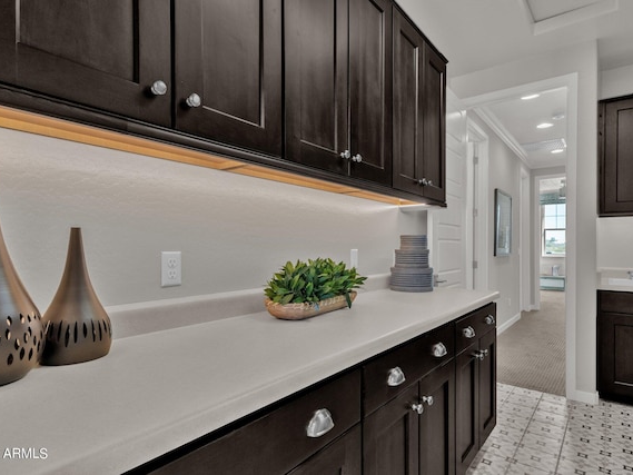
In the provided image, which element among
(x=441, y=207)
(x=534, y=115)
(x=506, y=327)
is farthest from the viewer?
(x=506, y=327)

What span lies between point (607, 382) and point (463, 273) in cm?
128

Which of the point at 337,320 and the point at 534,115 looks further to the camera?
the point at 534,115

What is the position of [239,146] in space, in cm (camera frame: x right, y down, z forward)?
(-21, -25, 102)

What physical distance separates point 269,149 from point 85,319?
0.65 metres

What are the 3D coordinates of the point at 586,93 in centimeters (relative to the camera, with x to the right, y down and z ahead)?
(199, -106, 268)

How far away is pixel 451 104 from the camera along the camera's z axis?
2.39m

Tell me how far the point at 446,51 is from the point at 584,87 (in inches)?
40.9

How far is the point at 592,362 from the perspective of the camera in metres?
2.67

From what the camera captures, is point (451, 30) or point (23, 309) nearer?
point (23, 309)

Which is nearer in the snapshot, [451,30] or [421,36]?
[421,36]

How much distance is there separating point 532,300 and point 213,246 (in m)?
6.55

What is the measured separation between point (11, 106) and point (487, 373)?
2.21 metres

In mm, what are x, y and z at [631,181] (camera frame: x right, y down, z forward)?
(2423, -429, 2794)

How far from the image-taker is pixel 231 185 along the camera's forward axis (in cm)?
137

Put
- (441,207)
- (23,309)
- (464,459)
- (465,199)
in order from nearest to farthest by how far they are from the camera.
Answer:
(23,309)
(464,459)
(441,207)
(465,199)

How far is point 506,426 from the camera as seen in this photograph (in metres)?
2.37

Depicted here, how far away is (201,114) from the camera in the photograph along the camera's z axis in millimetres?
927

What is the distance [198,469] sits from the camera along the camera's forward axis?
606 millimetres

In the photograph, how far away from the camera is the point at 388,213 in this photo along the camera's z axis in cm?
231

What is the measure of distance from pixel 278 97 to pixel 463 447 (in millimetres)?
1658

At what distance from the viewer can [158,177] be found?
1160 mm

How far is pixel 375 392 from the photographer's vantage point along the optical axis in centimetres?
104
